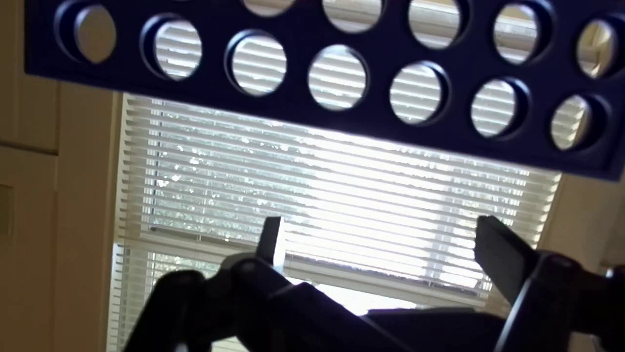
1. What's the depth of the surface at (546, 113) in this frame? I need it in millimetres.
~162 mm.
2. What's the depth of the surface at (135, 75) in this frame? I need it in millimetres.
~155 mm.
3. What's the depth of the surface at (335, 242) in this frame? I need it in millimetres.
~783 mm.
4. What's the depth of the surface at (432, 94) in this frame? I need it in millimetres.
~686 mm.
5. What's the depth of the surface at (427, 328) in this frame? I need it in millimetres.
~88 mm.
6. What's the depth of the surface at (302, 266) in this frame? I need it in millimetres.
~798 mm.
